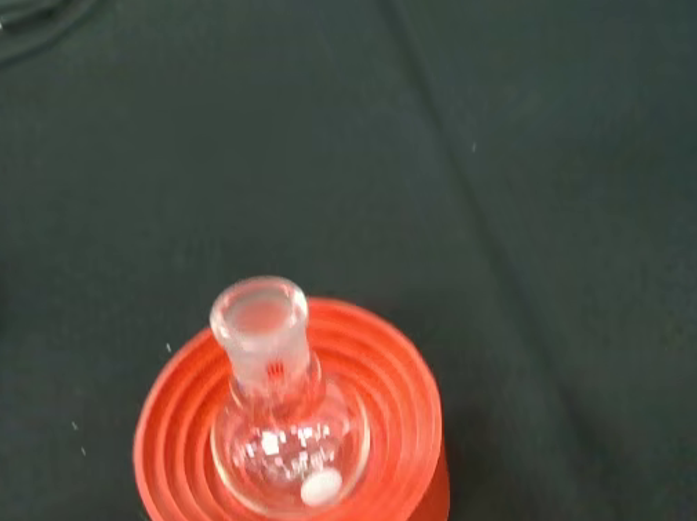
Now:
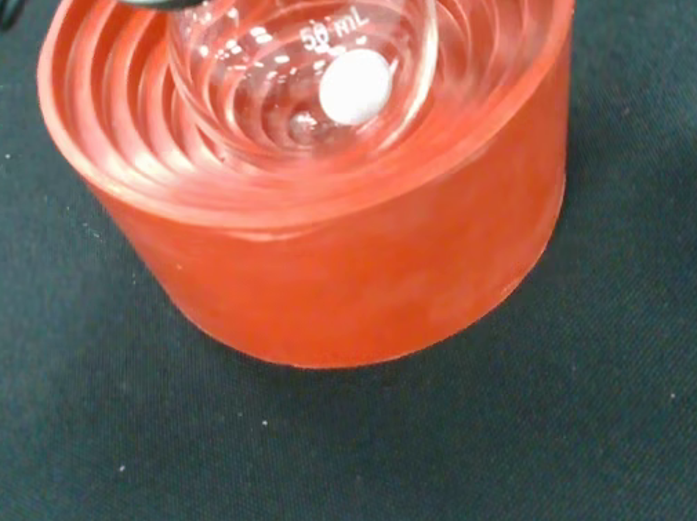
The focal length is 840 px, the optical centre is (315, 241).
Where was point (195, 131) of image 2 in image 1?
[222, 482]
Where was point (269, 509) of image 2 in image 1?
out of view
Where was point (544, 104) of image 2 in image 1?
[425, 504]
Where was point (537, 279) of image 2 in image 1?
out of view
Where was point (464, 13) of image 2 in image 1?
[386, 418]
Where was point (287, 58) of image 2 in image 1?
[282, 457]
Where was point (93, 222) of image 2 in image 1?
[142, 509]
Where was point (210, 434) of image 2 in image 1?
out of view
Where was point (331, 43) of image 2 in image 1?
[308, 452]
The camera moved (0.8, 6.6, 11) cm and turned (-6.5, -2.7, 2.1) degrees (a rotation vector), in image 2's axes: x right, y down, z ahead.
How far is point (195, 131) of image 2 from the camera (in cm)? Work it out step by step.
In image 1: (222, 482)
Lens distortion: small
With the camera's turn undone = (222, 482) rotated by (6.5, 2.7, -2.1) degrees = (271, 383)
Parallax in y = 383 - 131 = 252 px
Pixels from centre = 383 - 241 = 142 px
Depth = (focal length × move down - pixels from centre × move ahead) / parallax = (840 × 6.6 - 142 × 11) / 252 = (5544 - 1562) / 252 = 3982 / 252 = 15.8 cm
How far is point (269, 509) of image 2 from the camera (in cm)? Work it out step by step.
In image 1: out of view, so can't triangulate
Estimated depth ≈ 15.0 cm
